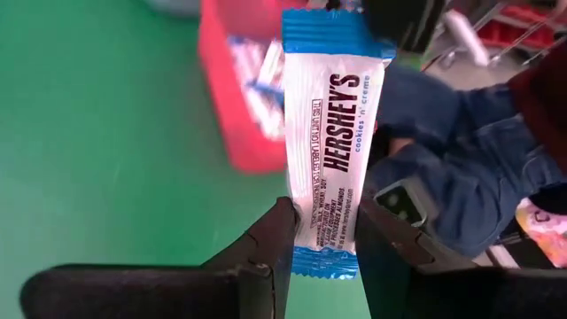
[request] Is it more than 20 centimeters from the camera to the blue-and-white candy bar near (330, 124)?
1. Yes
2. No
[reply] 2
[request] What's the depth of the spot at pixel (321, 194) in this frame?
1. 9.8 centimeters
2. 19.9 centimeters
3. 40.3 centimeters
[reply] 1
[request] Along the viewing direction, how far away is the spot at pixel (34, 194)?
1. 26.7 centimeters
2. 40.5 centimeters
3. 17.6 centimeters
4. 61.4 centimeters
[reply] 3
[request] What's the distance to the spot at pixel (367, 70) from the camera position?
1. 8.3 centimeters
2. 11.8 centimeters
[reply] 1
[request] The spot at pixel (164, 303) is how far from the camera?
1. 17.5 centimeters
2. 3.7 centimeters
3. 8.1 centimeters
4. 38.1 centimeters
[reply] 2
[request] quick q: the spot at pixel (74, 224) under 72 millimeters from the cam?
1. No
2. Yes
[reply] 1
